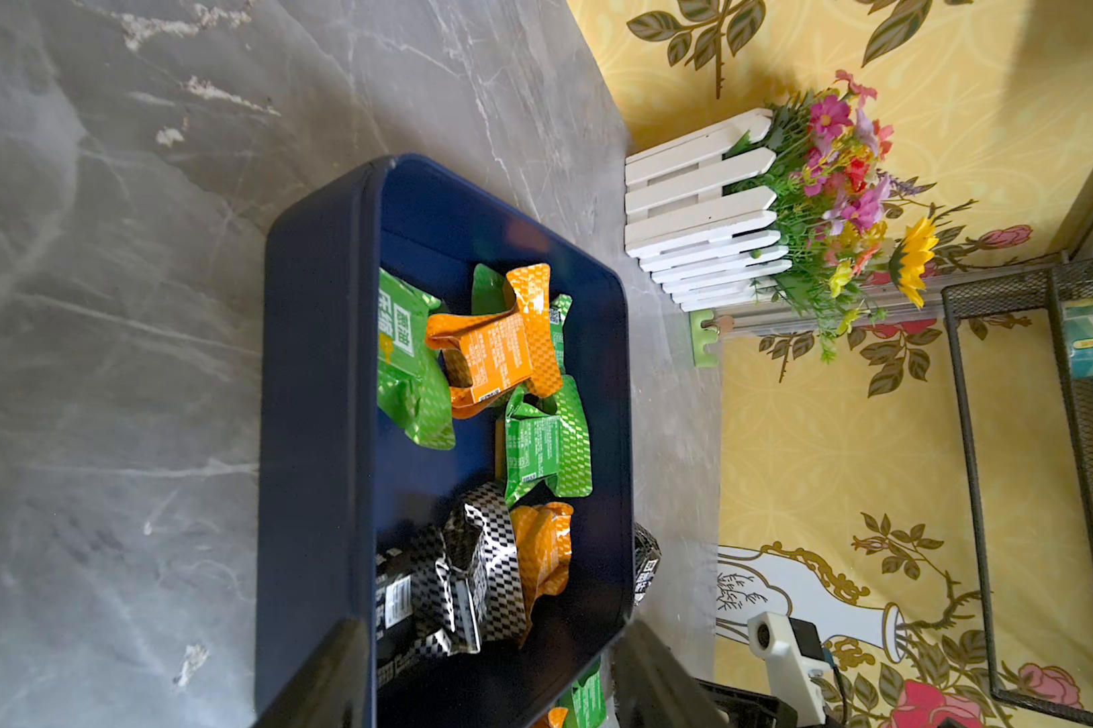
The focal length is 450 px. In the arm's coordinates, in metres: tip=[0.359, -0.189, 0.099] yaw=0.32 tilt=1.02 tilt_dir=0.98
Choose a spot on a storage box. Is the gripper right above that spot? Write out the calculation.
Storage box: at (356, 488)
Spot straight below the gripper: (330, 587)
Error right in the picture ≈ -0.001 m
Error up in the picture ≈ 0.028 m
Picture right, in the arm's axes = (cos(yaw), sin(yaw)) = (cos(0.32), sin(0.32)) = (0.949, 0.315)
Picture up, in the arm's axes = (-sin(yaw), cos(yaw)) = (-0.315, 0.949)
Move = error right * picture right + error up * picture up = -0.001 * (0.949, 0.315) + 0.028 * (-0.315, 0.949) = (-0.010, 0.026) m
New position = tip + move = (0.359, -0.189) + (-0.010, 0.026) = (0.349, -0.163) m
Distance to move = sqrt((-0.010)^2 + 0.026^2) = 0.028 m
Lined up (within 0.02 m)? 0.028 >= 0.02, so no
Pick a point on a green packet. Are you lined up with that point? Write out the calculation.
Green packet: at (415, 400)
Spot straight below the gripper: (330, 587)
Error right in the picture ≈ 0.053 m
Error up in the picture ≈ 0.054 m
Picture right, in the arm's axes = (cos(yaw), sin(yaw)) = (cos(0.32), sin(0.32)) = (0.949, 0.315)
Picture up, in the arm's axes = (-sin(yaw), cos(yaw)) = (-0.315, 0.949)
Move = error right * picture right + error up * picture up = 0.053 * (0.949, 0.315) + 0.054 * (-0.315, 0.949) = (0.033, 0.068) m
New position = tip + move = (0.359, -0.189) + (0.033, 0.068) = (0.392, -0.121) m
Distance to move = sqrt(0.033^2 + 0.068^2) = 0.076 m
Lined up (within 0.02 m)? 0.076 >= 0.02, so no
